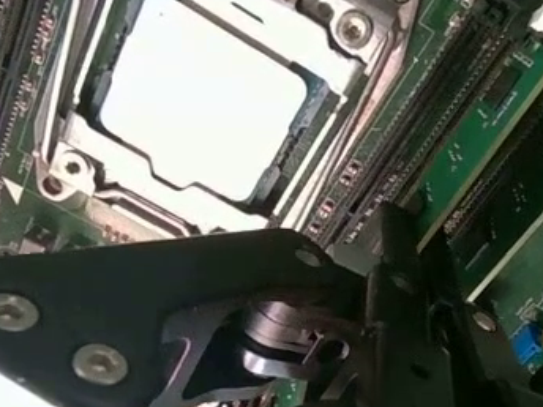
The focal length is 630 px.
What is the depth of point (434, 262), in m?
0.146
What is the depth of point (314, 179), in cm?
17.0
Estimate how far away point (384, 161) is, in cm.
16.7
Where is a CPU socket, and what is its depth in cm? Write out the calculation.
Location: (223, 73)
Opposite edges: (62, 42), (369, 122)
Size in the image = √((369 - 62)² + (122 - 42)²) = 317 px
Real size ≈ 7.9 cm
Distance = focal length × real size / size in the image = 630 × 7.9 / 317 = 15.7 cm
